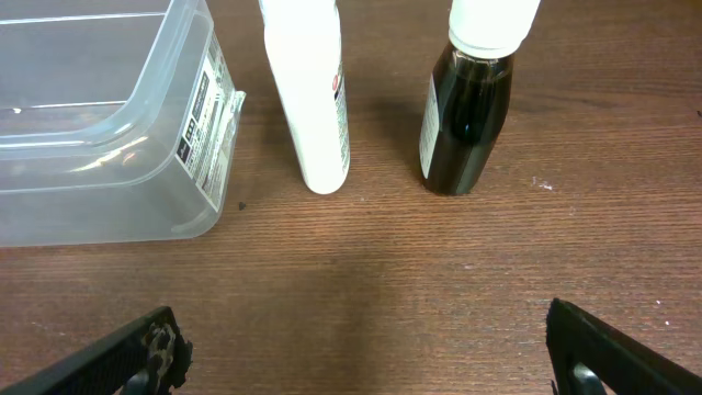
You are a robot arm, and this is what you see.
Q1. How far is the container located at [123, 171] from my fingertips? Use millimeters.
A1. approximately 105 millimeters

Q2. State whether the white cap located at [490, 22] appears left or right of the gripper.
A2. right

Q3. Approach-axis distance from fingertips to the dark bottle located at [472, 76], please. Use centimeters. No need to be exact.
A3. approximately 8 centimeters

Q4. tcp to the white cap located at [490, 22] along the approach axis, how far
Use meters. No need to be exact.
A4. approximately 0.07 meters

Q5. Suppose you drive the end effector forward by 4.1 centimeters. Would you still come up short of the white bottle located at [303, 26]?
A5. yes

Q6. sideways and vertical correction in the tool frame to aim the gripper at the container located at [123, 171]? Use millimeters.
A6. left 86 millimeters, then up 23 millimeters

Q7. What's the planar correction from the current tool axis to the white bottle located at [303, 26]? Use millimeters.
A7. left 16 millimeters, then up 74 millimeters

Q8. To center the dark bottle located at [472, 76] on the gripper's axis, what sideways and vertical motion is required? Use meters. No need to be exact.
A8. right 0.05 meters, then up 0.06 meters

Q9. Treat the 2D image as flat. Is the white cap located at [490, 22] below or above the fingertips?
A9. above

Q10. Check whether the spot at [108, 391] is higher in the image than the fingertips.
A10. no

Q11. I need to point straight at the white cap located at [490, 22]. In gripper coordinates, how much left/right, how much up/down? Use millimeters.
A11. right 51 millimeters, then up 75 millimeters

